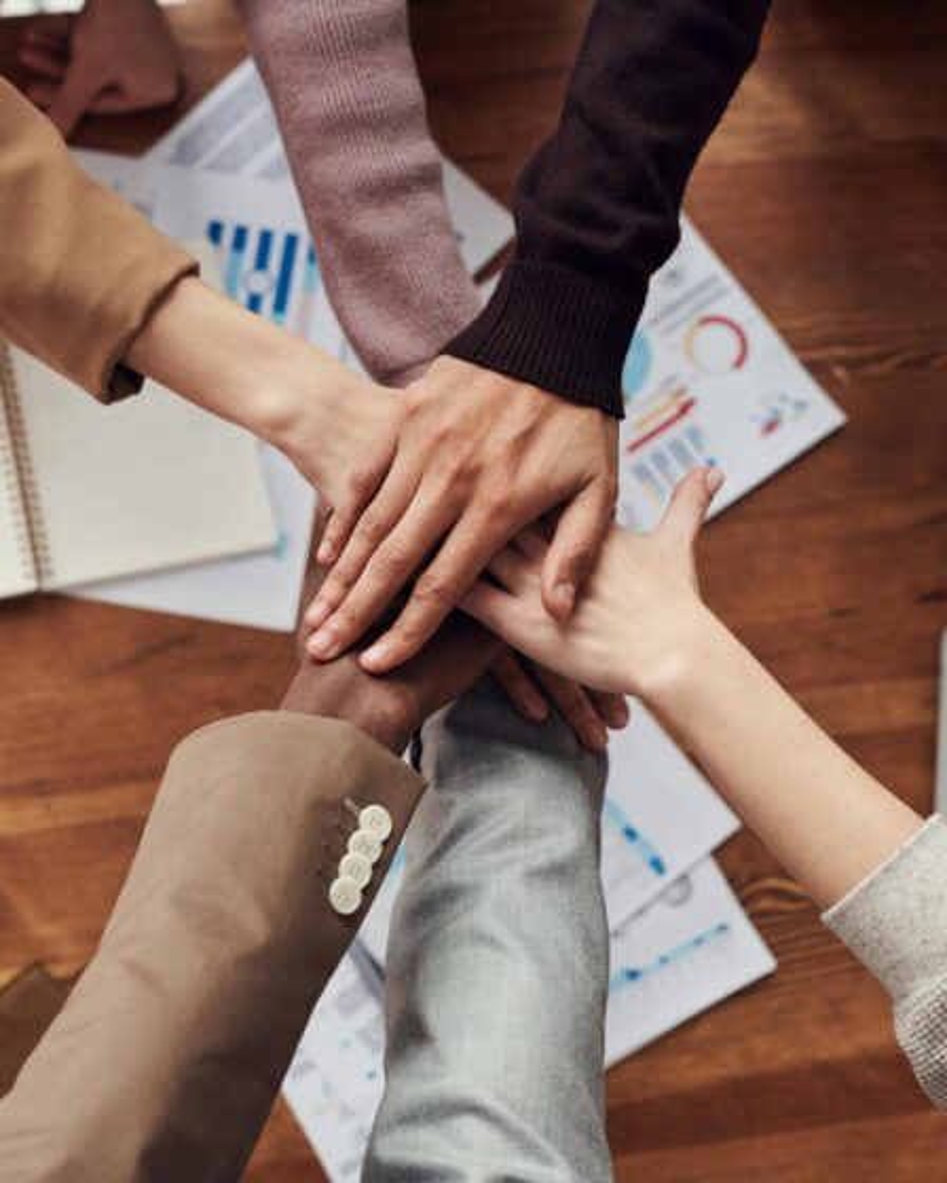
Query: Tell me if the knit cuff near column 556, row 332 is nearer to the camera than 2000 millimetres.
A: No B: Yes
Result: B
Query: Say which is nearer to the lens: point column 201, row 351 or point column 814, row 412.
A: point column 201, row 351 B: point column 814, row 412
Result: A
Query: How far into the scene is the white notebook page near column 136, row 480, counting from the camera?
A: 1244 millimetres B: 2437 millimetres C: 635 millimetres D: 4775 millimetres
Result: A
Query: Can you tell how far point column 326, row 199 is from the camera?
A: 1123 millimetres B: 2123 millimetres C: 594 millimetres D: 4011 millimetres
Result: A
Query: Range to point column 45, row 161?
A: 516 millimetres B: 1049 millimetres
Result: B
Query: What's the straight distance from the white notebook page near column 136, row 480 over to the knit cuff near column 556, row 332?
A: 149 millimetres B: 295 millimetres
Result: B
